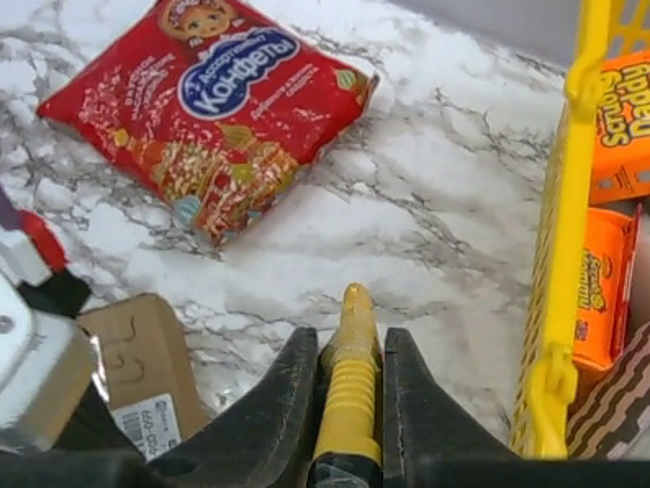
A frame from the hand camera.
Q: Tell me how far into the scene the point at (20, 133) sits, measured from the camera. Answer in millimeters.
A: Roughly 620 mm from the viewpoint.
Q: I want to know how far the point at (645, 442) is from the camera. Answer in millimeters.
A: I'd say 308 mm.
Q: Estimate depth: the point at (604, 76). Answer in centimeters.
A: About 44.1 cm from the camera.
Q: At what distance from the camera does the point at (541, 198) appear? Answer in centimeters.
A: That's 56.6 cm.
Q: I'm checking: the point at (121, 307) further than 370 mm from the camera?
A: Yes
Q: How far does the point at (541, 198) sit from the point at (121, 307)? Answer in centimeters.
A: Close to 36.2 cm.
